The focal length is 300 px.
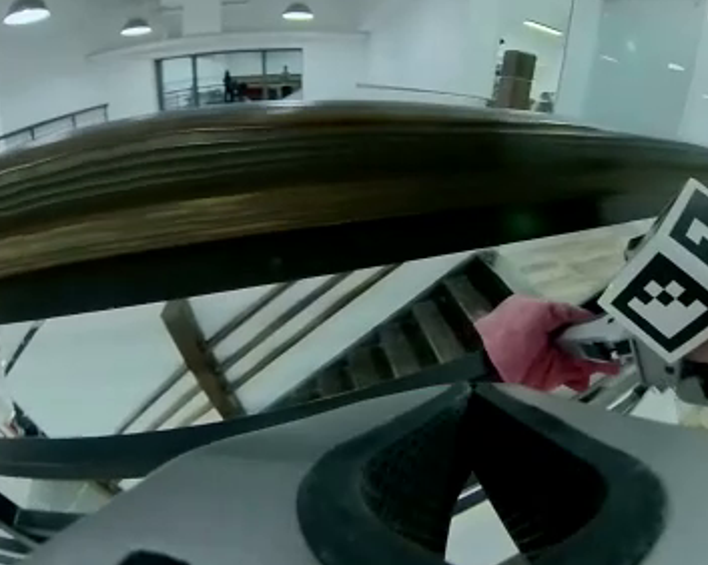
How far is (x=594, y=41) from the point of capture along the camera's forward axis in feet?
7.181

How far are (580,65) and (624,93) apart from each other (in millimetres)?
694

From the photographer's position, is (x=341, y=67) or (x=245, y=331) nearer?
(x=245, y=331)

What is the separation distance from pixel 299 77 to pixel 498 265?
317.23 inches

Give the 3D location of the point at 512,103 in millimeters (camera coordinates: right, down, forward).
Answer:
(878, -1088, 1450)

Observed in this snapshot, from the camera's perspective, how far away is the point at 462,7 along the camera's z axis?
2.108 metres

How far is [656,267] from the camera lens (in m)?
0.107

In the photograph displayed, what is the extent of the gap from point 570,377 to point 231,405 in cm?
272.0

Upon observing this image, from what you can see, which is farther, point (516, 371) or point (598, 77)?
point (598, 77)

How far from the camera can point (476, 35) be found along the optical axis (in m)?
2.158

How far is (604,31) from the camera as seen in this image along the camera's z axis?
2.041 metres

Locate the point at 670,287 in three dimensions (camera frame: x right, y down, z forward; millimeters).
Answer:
(161, 9, 102)

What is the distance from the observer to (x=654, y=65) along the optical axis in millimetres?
1595

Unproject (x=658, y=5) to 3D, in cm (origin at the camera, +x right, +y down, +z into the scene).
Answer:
(283.0, -293.5, 125.3)

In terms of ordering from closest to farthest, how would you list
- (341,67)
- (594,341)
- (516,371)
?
(594,341), (516,371), (341,67)

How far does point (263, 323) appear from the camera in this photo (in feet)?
7.332

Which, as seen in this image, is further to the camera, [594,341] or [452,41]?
[452,41]

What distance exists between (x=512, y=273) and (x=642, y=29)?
3.294 meters

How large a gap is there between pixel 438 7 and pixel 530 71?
88.56 inches

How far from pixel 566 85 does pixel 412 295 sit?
3220mm

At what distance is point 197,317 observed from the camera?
2152mm

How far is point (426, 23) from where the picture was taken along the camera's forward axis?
116.60 inches

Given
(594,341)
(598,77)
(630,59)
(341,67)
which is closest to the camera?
(594,341)
